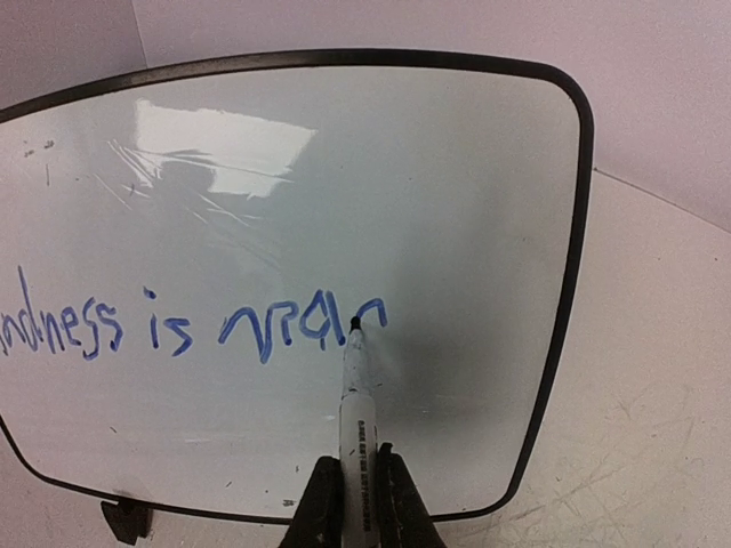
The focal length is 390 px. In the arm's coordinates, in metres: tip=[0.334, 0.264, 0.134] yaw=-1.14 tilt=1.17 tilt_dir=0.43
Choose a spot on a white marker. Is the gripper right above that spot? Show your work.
White marker: at (359, 444)
Spot straight below the gripper: (365, 473)
Offset right in the image: about -0.001 m
Offset up in the image: about 0.005 m
Image right, in the arm's axes = (cos(yaw), sin(yaw)) = (cos(-1.14), sin(-1.14)) = (0.418, -0.909)
Image up, in the arm's axes = (-sin(yaw), cos(yaw)) = (0.909, 0.418)
Move = offset right * image right + offset up * image up = -0.001 * (0.418, -0.909) + 0.005 * (0.909, 0.418) = (0.004, 0.003) m
New position = tip + move = (0.334, 0.264) + (0.004, 0.003) = (0.338, 0.267) m
Length of the move = sqrt(0.004^2 + 0.003^2) = 0.005 m
Lined up (within 0.02 m)? 0.005 < 0.02, so yes
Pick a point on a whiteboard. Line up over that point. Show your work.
Whiteboard: at (203, 223)
Spot straight below the gripper: (365, 473)
Offset right in the image: about -0.051 m
Offset up in the image: about 0.067 m
Image right, in the arm's axes = (cos(yaw), sin(yaw)) = (cos(-1.14), sin(-1.14)) = (0.418, -0.909)
Image up, in the arm's axes = (-sin(yaw), cos(yaw)) = (0.909, 0.418)
Move = offset right * image right + offset up * image up = -0.051 * (0.418, -0.909) + 0.067 * (0.909, 0.418) = (0.040, 0.074) m
New position = tip + move = (0.334, 0.264) + (0.040, 0.074) = (0.374, 0.338) m
Length of the move = sqrt(0.040^2 + 0.074^2) = 0.084 m
Lined up already (within 0.02 m)? 0.084 >= 0.02, so no
